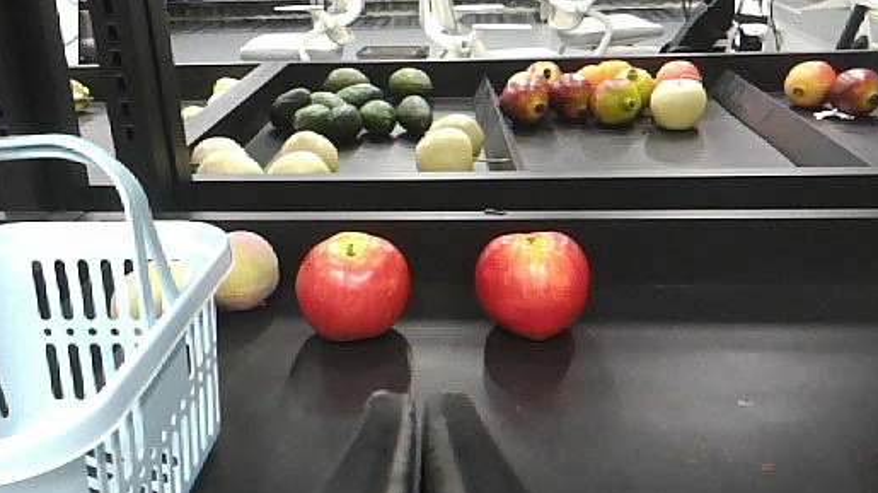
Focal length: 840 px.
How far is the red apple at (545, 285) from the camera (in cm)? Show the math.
Actual span ~ 9.4 cm
Edge pixels: (476, 285), (589, 285)
Span in the image = 589 - 476 = 113 px
Depth = focal length * actual span / span in the image = 840 * 9.4 / 113 = 69.9 cm
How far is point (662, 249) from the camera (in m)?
0.81
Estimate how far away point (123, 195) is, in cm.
41.5
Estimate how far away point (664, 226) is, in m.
0.80
